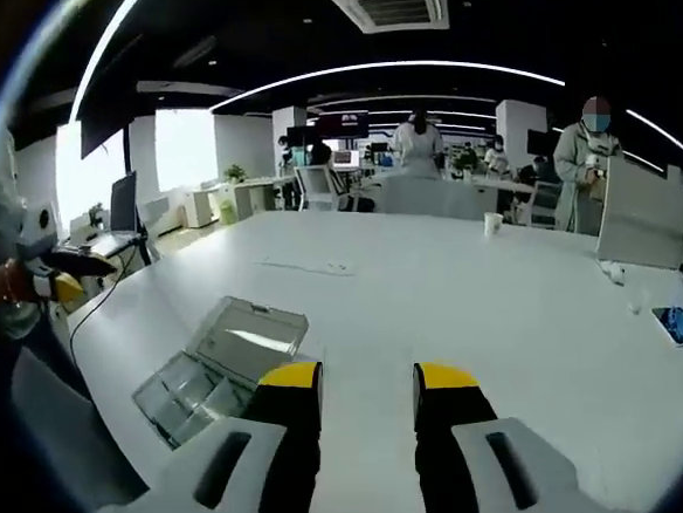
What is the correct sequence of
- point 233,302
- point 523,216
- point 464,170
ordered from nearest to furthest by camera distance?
point 233,302 → point 523,216 → point 464,170

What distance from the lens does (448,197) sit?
104.8 centimetres

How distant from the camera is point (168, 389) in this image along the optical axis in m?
0.212

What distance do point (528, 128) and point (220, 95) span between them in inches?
261.67

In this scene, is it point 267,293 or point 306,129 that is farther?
point 306,129

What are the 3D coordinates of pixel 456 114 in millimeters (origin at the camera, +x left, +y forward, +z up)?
(-2792, 4868, 3530)

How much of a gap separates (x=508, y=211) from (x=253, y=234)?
2.789 meters

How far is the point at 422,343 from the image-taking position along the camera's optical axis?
349mm

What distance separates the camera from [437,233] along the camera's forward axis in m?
0.844

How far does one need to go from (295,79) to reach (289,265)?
409.5 cm

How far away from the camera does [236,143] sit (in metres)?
5.026

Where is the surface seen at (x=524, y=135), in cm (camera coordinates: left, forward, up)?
(-378.2, 362.8, 255.0)

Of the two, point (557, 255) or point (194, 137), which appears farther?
point (194, 137)

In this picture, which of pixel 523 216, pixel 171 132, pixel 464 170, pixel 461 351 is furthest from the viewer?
pixel 171 132

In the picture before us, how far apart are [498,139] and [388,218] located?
3585 millimetres

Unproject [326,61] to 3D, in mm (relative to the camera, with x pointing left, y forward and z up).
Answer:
(305, 3128, 3205)

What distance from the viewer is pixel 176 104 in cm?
332.1

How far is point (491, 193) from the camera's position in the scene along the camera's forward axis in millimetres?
2338

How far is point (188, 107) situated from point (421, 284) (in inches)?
216.14

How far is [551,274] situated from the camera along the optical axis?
48.2cm

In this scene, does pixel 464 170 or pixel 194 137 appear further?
pixel 194 137

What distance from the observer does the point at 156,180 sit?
349.3cm

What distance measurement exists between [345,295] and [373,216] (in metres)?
0.683
